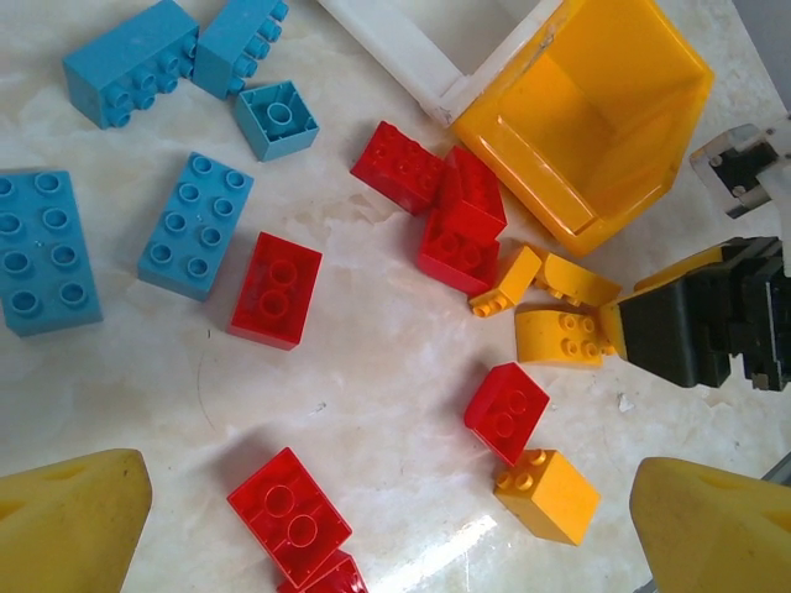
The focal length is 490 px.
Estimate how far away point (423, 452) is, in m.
0.260
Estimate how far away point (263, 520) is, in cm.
19.9
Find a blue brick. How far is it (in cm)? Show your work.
Location: (192, 222)
Edge pixels: (169, 289), (223, 164)
Span in the image = sqrt((223 - 169)^2 + (289 - 164)^2) = 136 px
True span: about 6.6 cm
Depth = focal length * true span / span in the image = 490 * 6.6 / 136 = 23.8 cm
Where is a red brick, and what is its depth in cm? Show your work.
Location: (291, 512)
Edge pixels: (256, 472), (324, 561)
Span in the image = sqrt((324 - 256)^2 + (561 - 472)^2) = 112 px
True span: about 4.7 cm
Depth = focal length * true span / span in the image = 490 * 4.7 / 112 = 20.6 cm
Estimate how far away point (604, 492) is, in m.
0.306
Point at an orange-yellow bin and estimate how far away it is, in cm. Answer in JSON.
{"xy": [668, 74], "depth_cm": 36.2}
